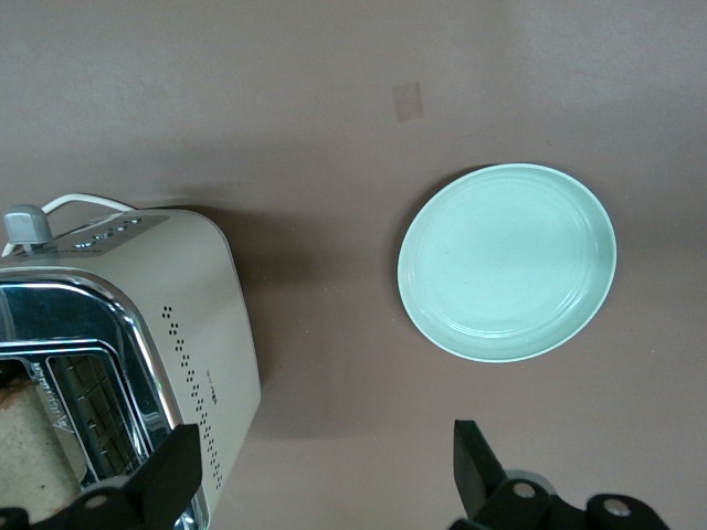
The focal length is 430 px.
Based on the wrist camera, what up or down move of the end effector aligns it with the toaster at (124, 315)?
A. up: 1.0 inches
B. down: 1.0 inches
A
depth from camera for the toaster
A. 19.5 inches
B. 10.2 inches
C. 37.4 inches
B
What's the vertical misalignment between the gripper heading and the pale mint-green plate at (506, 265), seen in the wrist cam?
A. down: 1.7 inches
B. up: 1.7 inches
B
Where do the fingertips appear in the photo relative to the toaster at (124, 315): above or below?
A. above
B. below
B
